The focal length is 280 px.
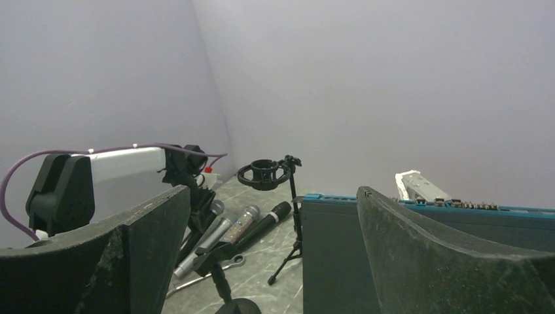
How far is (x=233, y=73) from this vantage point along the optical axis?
0.973 m

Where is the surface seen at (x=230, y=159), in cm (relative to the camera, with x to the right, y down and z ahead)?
(-21.6, 1.8, 118.2)

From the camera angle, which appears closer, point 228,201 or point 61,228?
point 61,228

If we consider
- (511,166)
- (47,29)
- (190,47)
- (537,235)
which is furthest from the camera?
(190,47)

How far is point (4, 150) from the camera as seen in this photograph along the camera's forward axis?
0.615 metres

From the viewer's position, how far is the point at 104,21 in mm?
731

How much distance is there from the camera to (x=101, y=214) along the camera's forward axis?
79.8cm

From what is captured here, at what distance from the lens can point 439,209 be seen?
0.423m

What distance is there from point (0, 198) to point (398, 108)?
33.91 inches

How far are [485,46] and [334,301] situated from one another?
555 mm

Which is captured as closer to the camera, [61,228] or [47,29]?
[61,228]

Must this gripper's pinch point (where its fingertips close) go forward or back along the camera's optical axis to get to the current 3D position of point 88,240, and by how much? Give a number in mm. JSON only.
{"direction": "back", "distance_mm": 73}

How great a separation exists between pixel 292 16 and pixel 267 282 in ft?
2.260

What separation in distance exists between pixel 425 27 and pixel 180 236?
0.646 metres

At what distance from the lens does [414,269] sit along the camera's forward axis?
0.082 m

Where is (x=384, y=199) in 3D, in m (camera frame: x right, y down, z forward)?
(0.043, 0.018, 0.118)

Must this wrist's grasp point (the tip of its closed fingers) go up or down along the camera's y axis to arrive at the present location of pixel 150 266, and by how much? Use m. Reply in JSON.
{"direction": "down", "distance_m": 0.023}

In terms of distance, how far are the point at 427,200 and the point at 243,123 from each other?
73.4 cm

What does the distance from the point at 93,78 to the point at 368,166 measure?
0.778 m

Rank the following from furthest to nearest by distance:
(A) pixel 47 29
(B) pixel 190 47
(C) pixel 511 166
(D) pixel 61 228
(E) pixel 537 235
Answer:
(B) pixel 190 47
(A) pixel 47 29
(C) pixel 511 166
(D) pixel 61 228
(E) pixel 537 235

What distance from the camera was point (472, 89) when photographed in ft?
1.917

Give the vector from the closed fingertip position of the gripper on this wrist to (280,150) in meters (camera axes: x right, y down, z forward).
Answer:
(-0.002, -0.038, 0.860)

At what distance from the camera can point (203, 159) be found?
2.538ft

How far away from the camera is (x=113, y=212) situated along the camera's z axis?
2.696 ft

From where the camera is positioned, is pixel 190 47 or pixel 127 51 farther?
pixel 190 47

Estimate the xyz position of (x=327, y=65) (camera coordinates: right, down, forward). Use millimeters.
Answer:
(120, -240, 758)

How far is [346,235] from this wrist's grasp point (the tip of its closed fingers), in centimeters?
35.8
